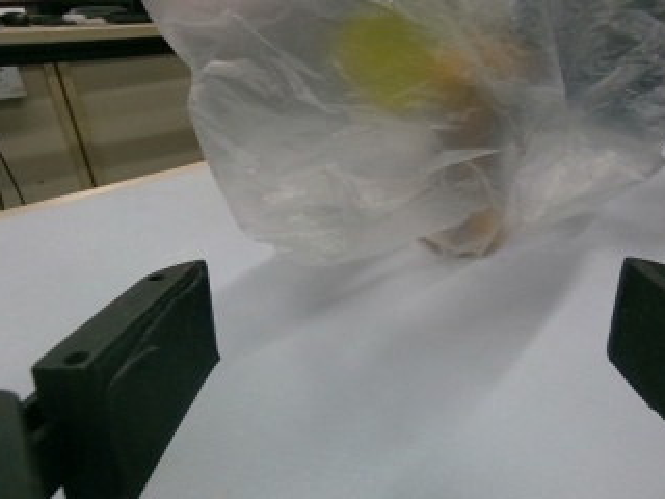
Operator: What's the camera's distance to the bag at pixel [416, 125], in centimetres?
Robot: It's roughly 19.5 cm from the lens.
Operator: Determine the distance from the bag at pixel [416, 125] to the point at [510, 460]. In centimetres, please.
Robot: Approximately 14.6 cm.
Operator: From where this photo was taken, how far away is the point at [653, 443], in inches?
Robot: Estimated at 7.1 in.
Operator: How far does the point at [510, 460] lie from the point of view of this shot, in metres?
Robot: Somewhere near 0.178 m.
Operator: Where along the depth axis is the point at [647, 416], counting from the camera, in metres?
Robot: It's roughly 0.190 m from the lens.
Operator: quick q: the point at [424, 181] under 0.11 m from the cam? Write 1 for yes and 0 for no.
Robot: 0
